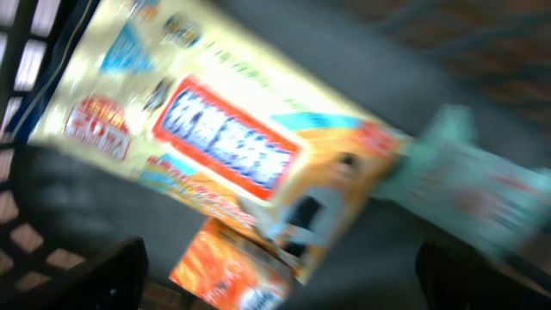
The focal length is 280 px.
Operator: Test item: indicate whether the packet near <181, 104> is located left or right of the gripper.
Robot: Relative to the gripper, the packet near <181, 104> is on the left.
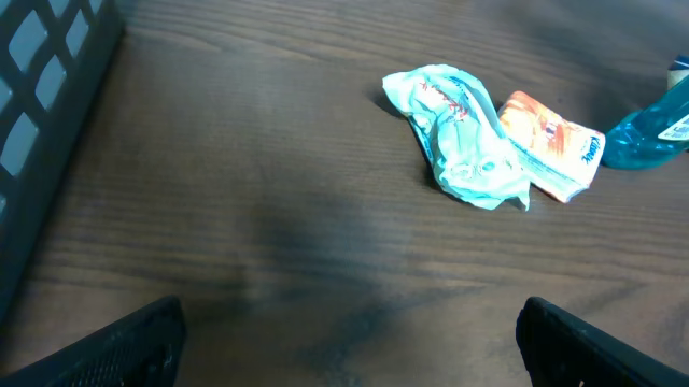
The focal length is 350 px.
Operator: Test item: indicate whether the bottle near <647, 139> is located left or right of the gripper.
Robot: Relative to the gripper, the bottle near <647, 139> is on the right.
